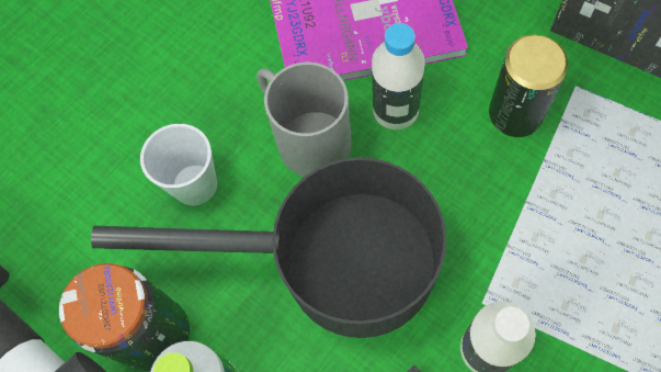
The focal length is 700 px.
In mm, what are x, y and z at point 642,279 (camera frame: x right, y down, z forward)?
(343, 102, 747)

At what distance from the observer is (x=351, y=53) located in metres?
0.85

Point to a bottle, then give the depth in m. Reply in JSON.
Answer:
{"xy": [397, 78], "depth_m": 0.727}

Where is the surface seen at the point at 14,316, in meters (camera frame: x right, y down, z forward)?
(-0.284, 0.118, 0.659)

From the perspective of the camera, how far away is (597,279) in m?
0.75

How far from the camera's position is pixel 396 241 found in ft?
2.55

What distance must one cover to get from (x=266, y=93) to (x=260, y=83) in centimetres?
6.7

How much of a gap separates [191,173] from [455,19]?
370mm

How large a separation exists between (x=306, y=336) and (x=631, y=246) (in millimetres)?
374

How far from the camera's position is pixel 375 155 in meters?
0.82

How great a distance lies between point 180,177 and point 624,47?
1.794ft

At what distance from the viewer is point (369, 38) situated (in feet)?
2.82

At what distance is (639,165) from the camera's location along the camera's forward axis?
2.610 ft

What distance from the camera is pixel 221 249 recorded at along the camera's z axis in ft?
2.26

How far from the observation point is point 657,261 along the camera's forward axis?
0.75 metres
